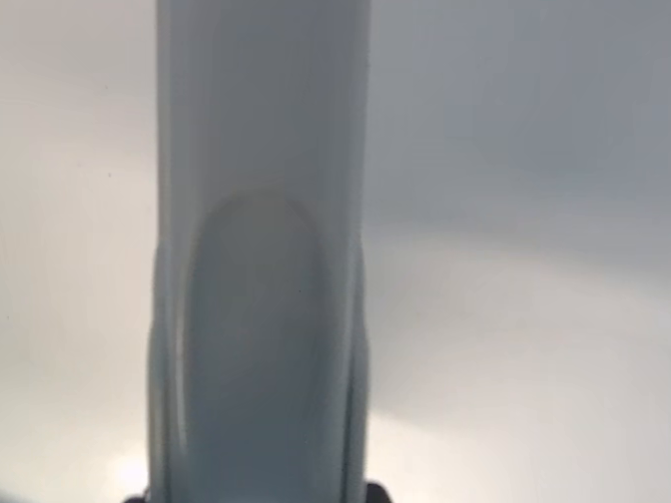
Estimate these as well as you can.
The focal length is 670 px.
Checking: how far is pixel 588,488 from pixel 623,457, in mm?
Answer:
approximately 9mm
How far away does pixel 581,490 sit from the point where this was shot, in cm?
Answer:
approximately 15.3cm
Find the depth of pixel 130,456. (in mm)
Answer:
approximately 156mm
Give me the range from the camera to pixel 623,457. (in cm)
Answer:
approximately 15.1cm
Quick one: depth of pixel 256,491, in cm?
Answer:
approximately 7.4cm
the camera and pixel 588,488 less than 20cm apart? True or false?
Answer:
true
